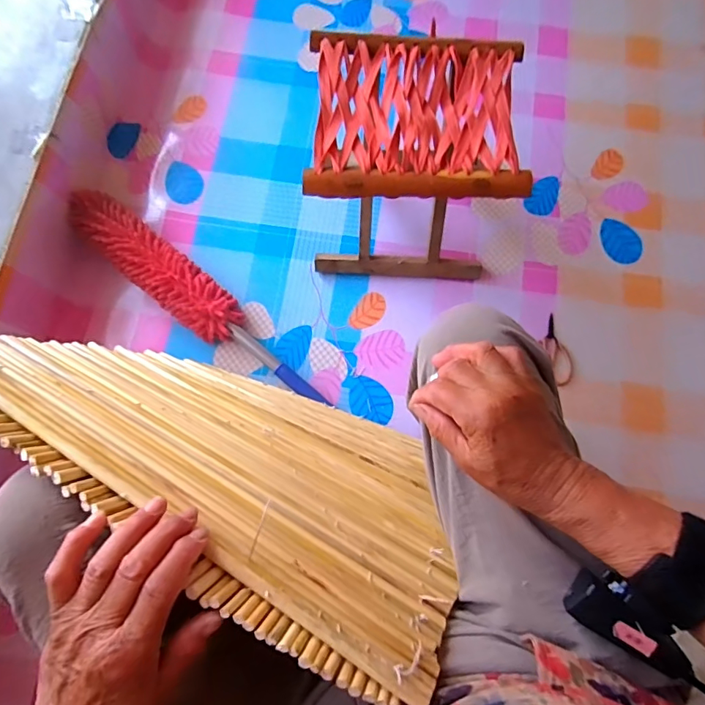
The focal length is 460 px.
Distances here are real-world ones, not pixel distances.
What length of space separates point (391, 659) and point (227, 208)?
29.03 inches

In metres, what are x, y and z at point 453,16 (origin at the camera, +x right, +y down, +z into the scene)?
(0.197, -0.657, 0.901)

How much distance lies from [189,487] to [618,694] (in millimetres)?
313

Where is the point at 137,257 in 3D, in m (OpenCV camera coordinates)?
(-0.336, -0.149, 0.722)

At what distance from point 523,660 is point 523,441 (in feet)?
0.481

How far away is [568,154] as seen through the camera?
0.830m

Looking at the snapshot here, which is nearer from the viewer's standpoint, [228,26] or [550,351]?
[550,351]

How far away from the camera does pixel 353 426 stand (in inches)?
25.02

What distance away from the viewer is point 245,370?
2.504ft

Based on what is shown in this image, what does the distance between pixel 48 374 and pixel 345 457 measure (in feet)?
1.001

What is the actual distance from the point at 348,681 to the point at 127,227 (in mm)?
705

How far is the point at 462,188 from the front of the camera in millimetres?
566

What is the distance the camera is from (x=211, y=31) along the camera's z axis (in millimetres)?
886

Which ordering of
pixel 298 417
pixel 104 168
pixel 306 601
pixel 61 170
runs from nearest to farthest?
pixel 306 601 → pixel 298 417 → pixel 61 170 → pixel 104 168

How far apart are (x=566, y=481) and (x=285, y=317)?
55.6 cm

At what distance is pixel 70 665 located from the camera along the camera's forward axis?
259 millimetres

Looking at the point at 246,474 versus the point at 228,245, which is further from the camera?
the point at 228,245

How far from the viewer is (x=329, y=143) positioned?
576 mm

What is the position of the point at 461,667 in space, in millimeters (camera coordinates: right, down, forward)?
(73, 212, 307)

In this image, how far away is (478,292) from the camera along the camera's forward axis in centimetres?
78.7

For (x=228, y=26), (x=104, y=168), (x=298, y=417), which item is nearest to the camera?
(x=298, y=417)

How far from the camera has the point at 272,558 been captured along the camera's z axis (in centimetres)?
31.5
